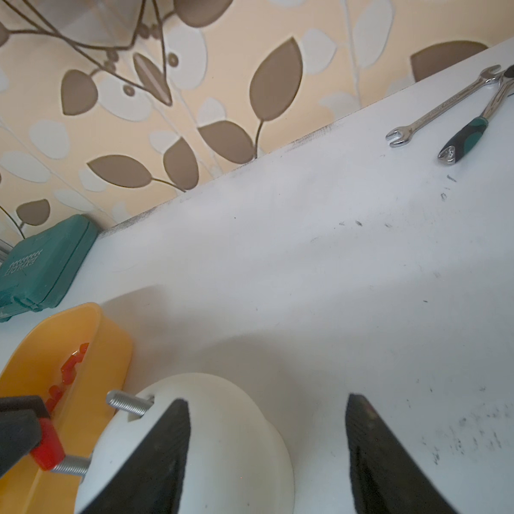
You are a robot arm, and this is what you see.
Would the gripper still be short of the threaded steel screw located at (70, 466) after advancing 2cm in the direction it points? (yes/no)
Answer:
yes
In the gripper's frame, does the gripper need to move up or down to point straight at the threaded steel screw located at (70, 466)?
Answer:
down
